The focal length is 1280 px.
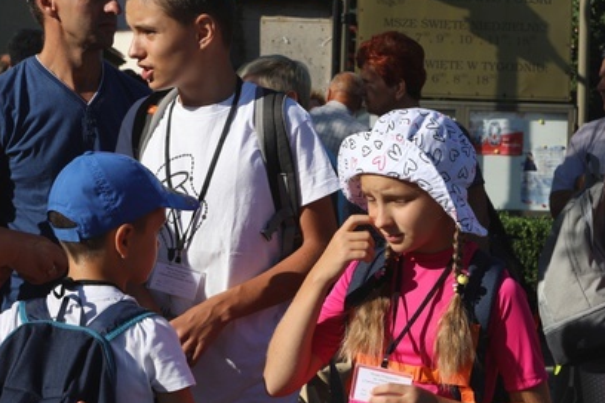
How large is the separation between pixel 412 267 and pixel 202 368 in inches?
27.7

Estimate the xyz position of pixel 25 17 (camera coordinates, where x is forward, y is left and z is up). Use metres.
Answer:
(19.71, 4.20, 2.81)

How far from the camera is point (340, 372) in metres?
4.72

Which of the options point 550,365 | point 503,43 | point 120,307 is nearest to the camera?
point 120,307

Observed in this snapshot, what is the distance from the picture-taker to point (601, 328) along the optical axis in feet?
14.1

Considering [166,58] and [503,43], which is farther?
[503,43]

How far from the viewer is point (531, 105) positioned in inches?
488

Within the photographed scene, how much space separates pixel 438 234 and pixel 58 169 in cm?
126

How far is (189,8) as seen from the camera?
350 cm

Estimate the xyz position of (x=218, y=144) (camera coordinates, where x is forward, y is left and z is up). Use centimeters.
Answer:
(345, 22, 15)

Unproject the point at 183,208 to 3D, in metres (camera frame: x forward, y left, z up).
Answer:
(2.92, 0.27, -0.02)

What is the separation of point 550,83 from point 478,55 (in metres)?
0.78

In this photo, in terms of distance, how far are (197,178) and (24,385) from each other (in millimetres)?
1032

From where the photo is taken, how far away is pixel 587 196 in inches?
175

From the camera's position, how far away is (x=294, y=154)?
3.45 meters

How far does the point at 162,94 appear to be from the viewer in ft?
12.4

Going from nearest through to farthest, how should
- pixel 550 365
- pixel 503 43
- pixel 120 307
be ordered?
pixel 120 307, pixel 550 365, pixel 503 43

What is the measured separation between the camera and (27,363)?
2556 mm

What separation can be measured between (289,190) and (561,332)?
142 cm

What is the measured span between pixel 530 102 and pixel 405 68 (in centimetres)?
676

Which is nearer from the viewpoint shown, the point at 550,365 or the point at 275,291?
the point at 275,291

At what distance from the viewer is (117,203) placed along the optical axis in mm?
2715

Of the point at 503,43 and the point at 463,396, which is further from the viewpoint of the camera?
the point at 503,43
